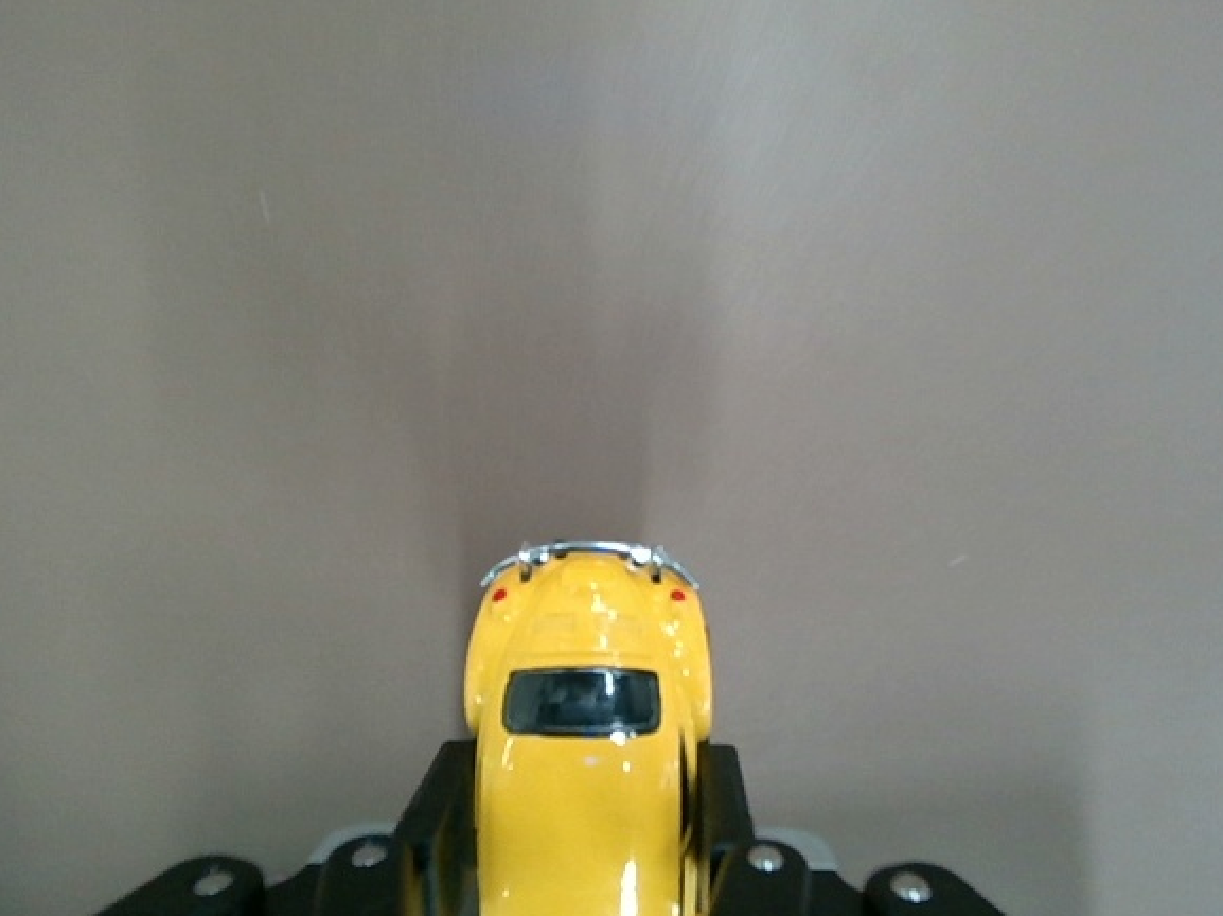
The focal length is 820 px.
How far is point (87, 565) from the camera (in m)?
0.217
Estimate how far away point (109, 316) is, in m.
0.210
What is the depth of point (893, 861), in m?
0.237
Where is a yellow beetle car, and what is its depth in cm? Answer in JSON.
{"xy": [588, 679], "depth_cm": 13.6}
